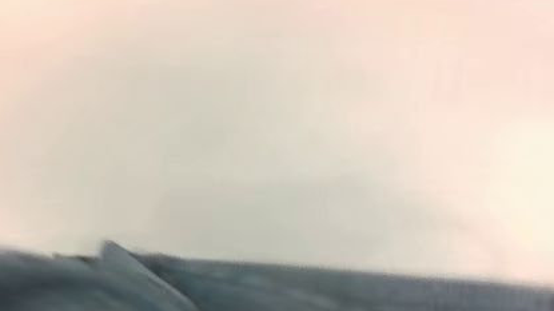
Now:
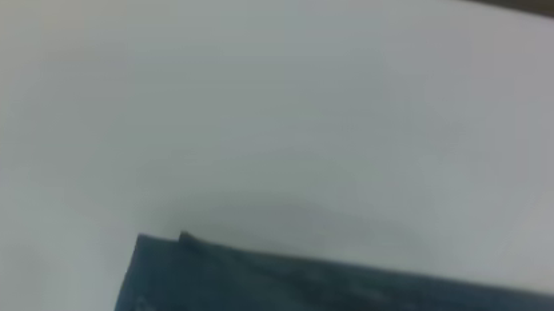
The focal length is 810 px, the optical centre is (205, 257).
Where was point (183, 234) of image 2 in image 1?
[113, 248]
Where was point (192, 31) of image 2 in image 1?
[107, 18]
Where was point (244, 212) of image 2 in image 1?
[177, 218]
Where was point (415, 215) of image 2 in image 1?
[364, 206]
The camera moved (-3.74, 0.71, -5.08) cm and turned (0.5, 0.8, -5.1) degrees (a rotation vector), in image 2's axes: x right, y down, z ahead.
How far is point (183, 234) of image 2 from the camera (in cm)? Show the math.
In image 1: (113, 248)
Lens distortion: small
Corrected for the turn = (113, 248) rotated by (-0.5, -0.8, 5.1) degrees = (102, 246)
Shift in x = 102 − 183 = -81 px
Pixels from centre = 102 − 205 = -103 px
Depth = (focal length × move right − pixels from centre × move ahead) / shift = (810 × (-3.74) − (-103) × (-5.08)) / (-81) = (-3029.4 − 523.24) / (-81) = -3552.64 / (-81) = 43.9 cm
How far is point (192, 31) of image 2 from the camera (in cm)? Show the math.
In image 1: (107, 18)
Lens distortion: small
Corrected for the turn = (107, 18) rotated by (-0.5, -0.8, 5.1) degrees = (117, 17)
Shift in x = 117 − 192 = -75 px
Pixels from centre = 117 − 205 = -88 px
Depth = (focal length × move right − pixels from centre × move ahead) / shift = (810 × (-3.74) − (-88) × (-5.08)) / (-75) = (-3029.4 − 447.04) / (-75) = -3476.44 / (-75) = 46.4 cm
